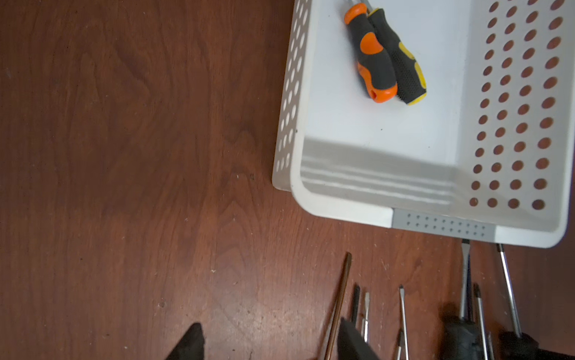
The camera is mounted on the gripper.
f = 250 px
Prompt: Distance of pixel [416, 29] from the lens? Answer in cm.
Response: 26 centimeters.

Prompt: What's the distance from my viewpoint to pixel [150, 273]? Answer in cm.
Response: Maybe 19 centimeters.

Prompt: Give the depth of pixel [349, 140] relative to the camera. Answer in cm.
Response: Approximately 24 centimeters.

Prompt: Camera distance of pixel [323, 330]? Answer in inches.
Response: Pixel [323, 330] sits about 9 inches away.

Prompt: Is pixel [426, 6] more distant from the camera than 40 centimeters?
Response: no

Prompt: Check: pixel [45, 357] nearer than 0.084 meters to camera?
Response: no

